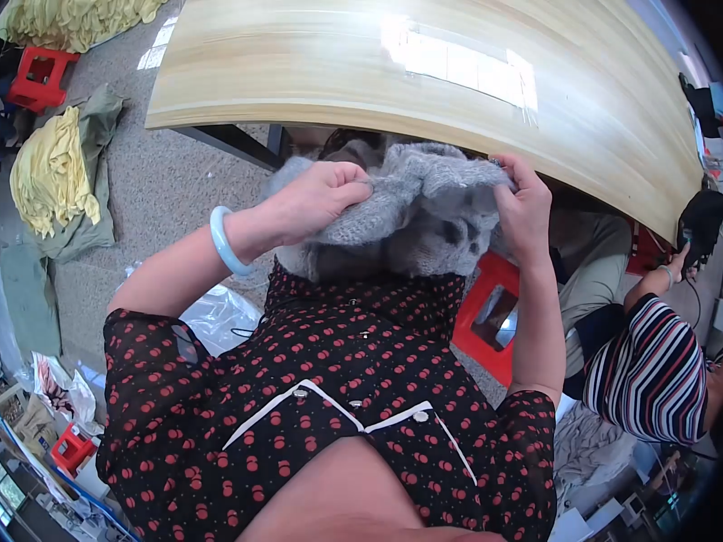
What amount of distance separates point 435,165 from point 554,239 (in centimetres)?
81.2

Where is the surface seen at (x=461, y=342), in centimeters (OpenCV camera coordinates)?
(38.6, 27.0, 99.2)

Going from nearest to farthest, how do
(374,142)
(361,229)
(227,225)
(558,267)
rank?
(227,225) < (361,229) < (374,142) < (558,267)

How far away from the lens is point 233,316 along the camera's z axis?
105.4 cm

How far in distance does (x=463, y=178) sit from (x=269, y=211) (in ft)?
0.61

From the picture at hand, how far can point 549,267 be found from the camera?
250mm

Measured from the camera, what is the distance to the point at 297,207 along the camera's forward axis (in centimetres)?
21.7

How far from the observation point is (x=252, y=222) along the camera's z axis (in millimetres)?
214

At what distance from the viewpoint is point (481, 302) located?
983 millimetres

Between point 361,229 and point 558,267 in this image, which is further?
point 558,267

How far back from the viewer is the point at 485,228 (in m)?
0.42

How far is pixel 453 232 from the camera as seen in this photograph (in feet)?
1.33

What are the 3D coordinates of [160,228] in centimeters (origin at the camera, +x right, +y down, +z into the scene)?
(-87.0, -18.6, 97.1)

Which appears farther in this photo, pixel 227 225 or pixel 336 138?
pixel 336 138

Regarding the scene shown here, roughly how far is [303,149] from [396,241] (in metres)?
0.77

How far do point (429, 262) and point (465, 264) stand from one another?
0.13 meters

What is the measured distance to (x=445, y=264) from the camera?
440mm

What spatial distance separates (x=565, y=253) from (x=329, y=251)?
2.907 ft

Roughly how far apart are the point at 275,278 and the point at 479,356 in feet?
2.63

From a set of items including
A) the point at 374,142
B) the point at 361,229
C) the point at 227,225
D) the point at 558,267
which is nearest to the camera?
the point at 227,225

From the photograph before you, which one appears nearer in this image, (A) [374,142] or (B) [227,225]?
(B) [227,225]

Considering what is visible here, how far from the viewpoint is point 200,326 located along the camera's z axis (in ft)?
3.34

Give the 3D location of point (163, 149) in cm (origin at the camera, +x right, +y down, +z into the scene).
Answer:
(-84.3, -53.0, 89.0)
